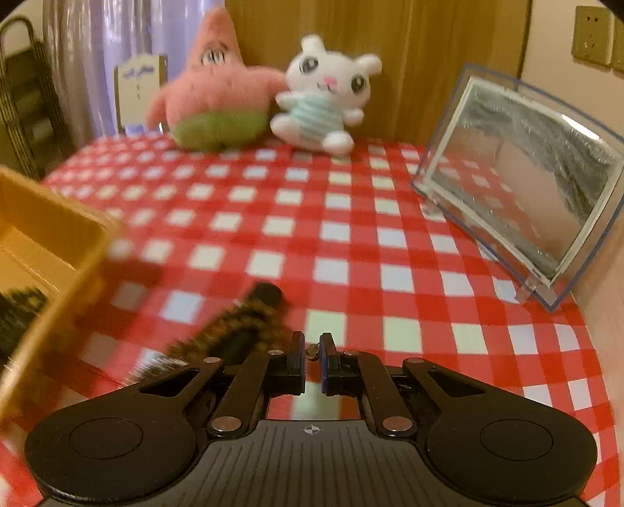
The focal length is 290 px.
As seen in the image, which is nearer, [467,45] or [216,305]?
[216,305]

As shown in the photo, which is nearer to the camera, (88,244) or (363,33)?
(88,244)

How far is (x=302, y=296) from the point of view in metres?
0.22

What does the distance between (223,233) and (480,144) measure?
0.907 feet

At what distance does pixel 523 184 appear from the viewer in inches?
8.30

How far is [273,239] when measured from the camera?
26.7cm

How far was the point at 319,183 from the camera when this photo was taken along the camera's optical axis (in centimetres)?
34.6

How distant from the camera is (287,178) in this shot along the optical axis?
35.4cm

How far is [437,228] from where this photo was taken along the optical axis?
28.9 cm

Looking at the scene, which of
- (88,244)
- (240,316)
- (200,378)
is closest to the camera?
(200,378)

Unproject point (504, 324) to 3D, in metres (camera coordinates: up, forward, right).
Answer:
(-0.046, 0.201, 0.159)

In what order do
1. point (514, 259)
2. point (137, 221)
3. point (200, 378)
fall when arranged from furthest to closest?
point (137, 221)
point (514, 259)
point (200, 378)

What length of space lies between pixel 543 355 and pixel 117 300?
35.8cm

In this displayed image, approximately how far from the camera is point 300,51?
1.228 feet

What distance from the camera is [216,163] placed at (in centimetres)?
38.4

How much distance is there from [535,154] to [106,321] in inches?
15.72

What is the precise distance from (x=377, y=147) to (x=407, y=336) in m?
0.35

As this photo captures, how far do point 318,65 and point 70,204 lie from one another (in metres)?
0.35

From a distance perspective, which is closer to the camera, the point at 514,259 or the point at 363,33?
the point at 514,259

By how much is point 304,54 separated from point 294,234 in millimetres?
287

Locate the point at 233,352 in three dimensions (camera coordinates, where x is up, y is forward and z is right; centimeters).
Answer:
(-5.1, 16.8, -4.8)

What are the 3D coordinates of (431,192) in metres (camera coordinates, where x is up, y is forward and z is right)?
(0.087, 0.304, 0.135)

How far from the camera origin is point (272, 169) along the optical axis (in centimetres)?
37.1
